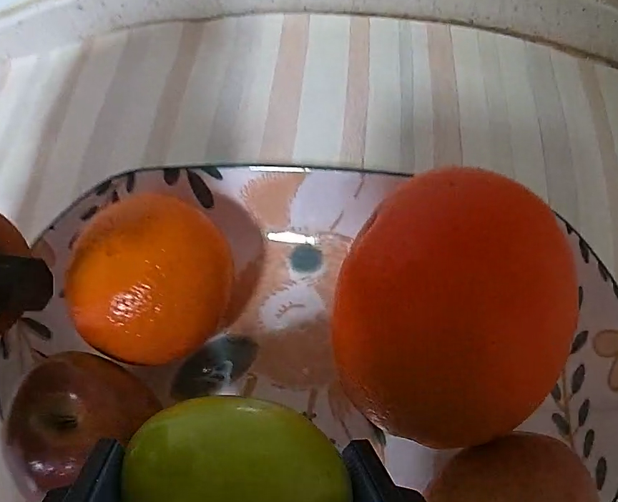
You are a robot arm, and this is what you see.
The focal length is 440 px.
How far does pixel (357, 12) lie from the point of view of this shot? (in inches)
approximately 9.4 in
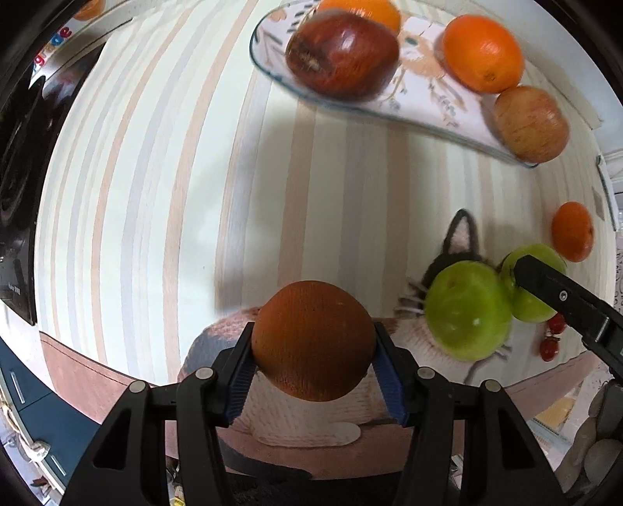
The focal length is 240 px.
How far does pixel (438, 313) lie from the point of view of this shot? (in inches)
approximately 4.4 in
